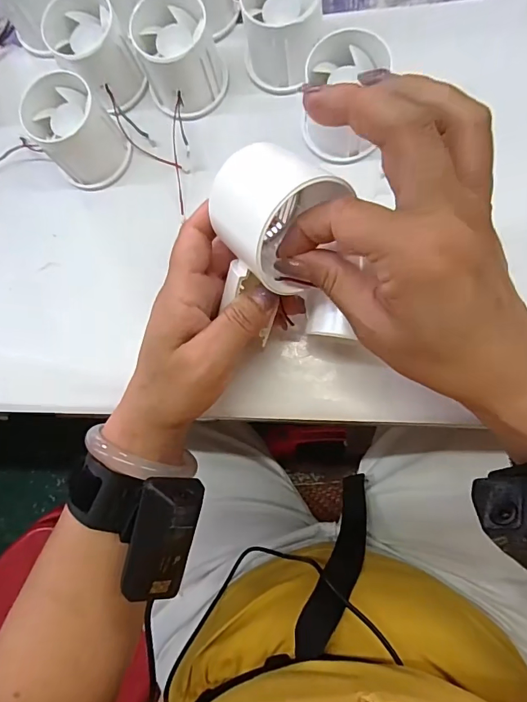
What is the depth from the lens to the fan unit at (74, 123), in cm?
29.5
